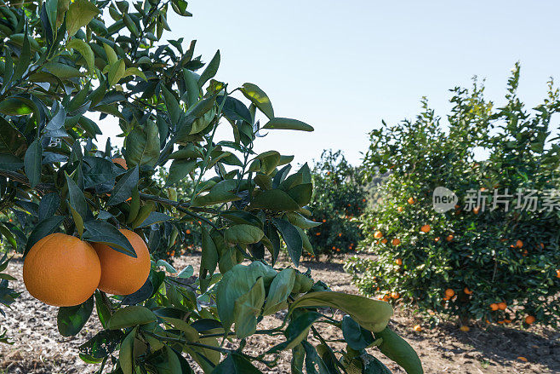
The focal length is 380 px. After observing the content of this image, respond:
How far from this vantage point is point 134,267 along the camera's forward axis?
68 cm

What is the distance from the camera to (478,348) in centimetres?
429

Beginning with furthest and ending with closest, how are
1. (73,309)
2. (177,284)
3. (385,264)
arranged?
(385,264) → (177,284) → (73,309)

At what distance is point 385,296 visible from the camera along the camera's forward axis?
5125mm

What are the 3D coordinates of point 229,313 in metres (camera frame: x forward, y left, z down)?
(0.44, 0.06, 0.15)

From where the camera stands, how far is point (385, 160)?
5.16 m

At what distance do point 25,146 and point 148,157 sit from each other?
196 millimetres

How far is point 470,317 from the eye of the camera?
184 inches

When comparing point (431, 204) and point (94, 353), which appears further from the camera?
point (431, 204)

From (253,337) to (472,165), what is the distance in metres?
3.32

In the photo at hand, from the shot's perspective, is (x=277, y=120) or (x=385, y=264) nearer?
(x=277, y=120)

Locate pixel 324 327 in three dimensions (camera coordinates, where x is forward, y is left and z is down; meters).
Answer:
(4.42, -0.53, 1.66)

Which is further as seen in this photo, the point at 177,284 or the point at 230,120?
the point at 177,284

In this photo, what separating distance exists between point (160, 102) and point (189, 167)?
0.69 metres

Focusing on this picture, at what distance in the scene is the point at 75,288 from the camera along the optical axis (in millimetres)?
627

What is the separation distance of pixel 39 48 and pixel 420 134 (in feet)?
15.1

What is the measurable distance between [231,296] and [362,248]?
555cm

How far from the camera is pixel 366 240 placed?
5801 millimetres

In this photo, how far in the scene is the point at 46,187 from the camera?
69cm

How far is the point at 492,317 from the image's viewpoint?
437 centimetres

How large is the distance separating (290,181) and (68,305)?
469 millimetres

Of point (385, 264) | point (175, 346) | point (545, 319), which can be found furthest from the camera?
point (385, 264)

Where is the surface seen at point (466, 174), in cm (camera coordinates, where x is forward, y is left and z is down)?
(468, -231, -15)
